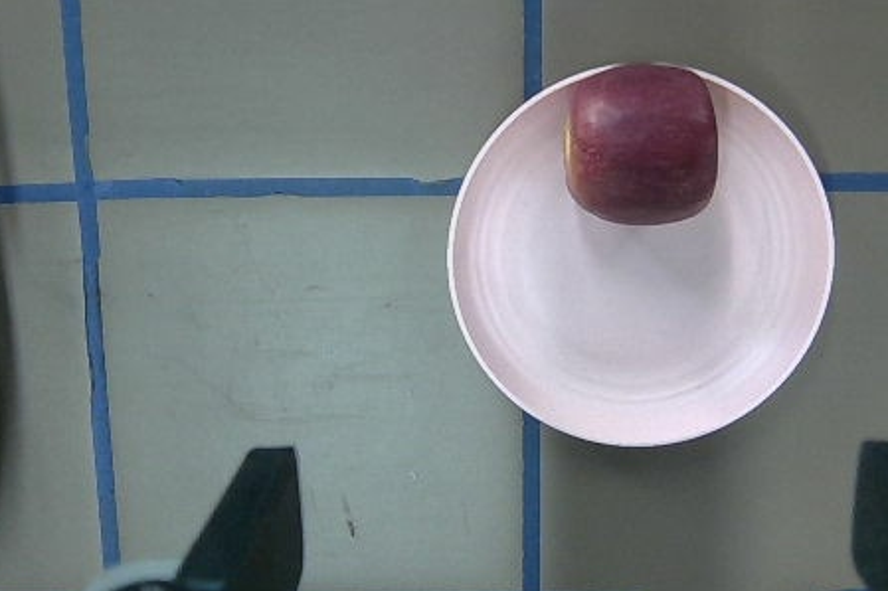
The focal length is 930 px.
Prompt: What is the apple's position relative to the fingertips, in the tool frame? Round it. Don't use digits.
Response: Four centimetres right / three centimetres up / twenty-seven centimetres forward.

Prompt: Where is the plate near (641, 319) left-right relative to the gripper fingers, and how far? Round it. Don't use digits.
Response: Five centimetres right.

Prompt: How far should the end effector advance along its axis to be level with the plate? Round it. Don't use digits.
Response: Thirty-three centimetres.

